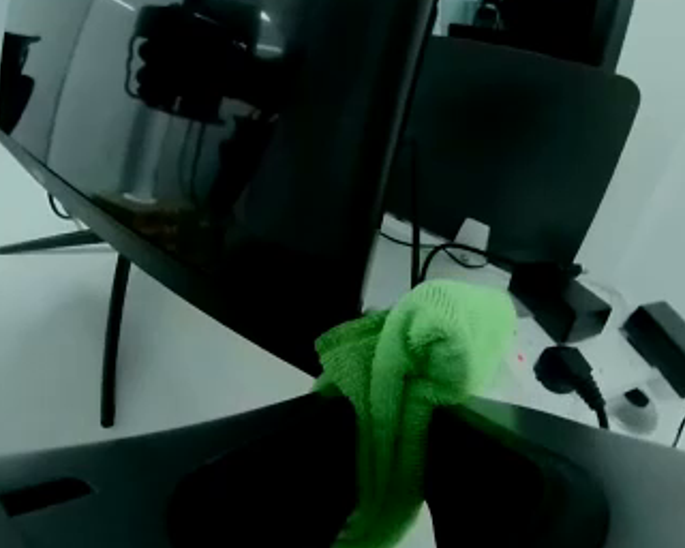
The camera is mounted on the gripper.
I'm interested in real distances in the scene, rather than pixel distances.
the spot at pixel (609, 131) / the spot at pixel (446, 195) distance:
7.7 inches
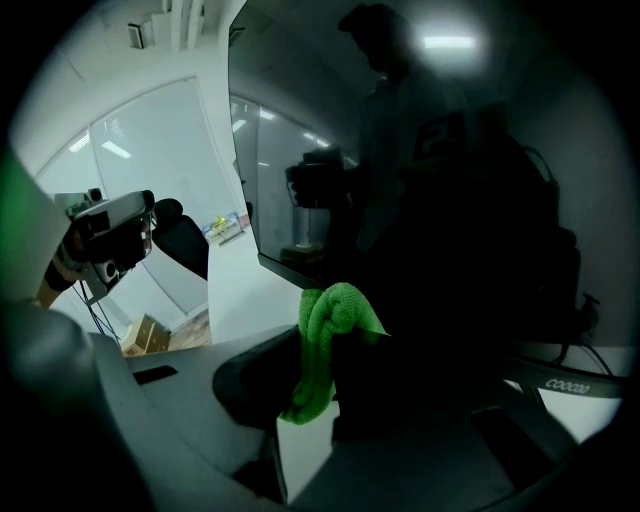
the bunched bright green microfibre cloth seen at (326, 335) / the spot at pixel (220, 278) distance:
19.8 inches
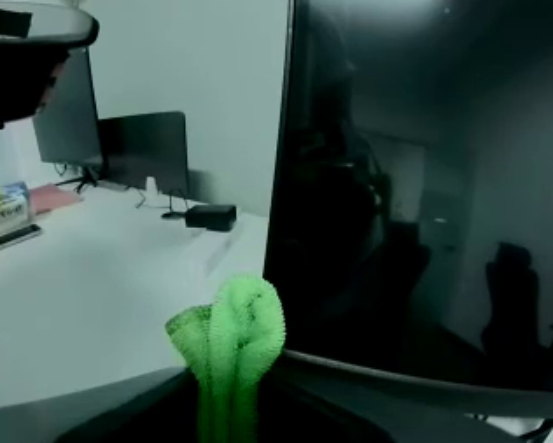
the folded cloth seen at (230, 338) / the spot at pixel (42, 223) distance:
29.7 inches
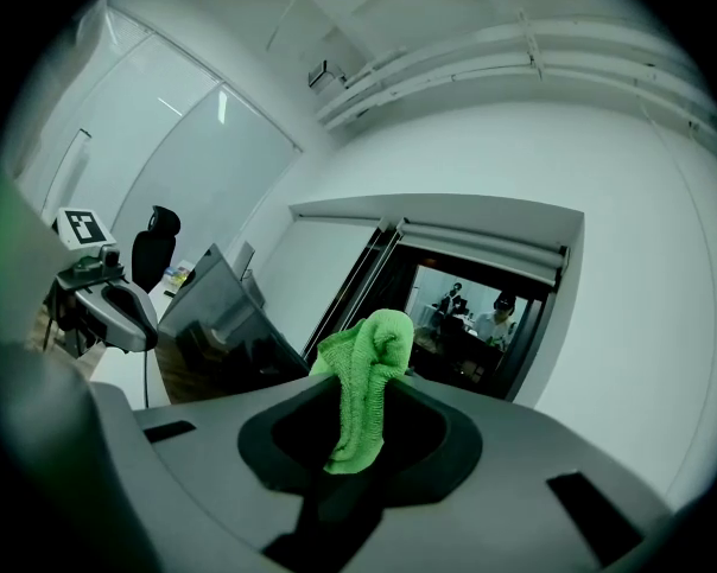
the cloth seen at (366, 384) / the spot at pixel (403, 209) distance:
34.4 inches
